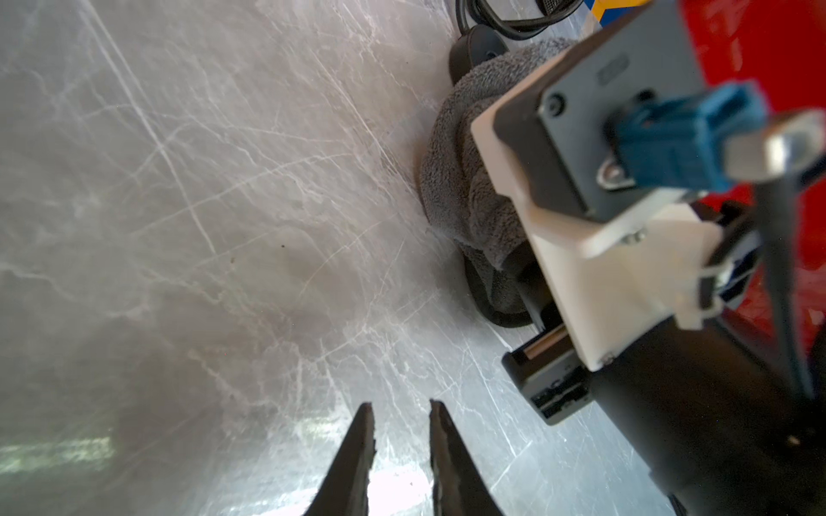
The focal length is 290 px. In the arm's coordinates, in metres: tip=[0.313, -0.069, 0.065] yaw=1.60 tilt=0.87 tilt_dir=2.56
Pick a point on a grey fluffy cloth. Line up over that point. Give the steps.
Grey fluffy cloth: pixel (469, 212)
Going straight down, the gripper lands at: (341, 386)
Offset right in the image ≈ 0.051 m
Offset up in the image ≈ 0.082 m
Image right, in the arm's axes = (cos(yaw), sin(yaw)) = (cos(1.60), sin(1.60)) = (-0.029, 1.000)
Image up, in the arm's axes = (-sin(yaw), cos(yaw)) = (-1.000, -0.029)
Move = offset right * image right + offset up * image up = 0.051 * (-0.029, 1.000) + 0.082 * (-1.000, -0.029) = (-0.083, 0.049) m
Goal = tip + move = (0.313, -0.069) + (-0.083, 0.049) = (0.230, -0.020) m
Length of the move = sqrt((-0.083)^2 + 0.049^2) = 0.096 m
Lined up already (within 0.02 m)? 0.096 >= 0.02, so no
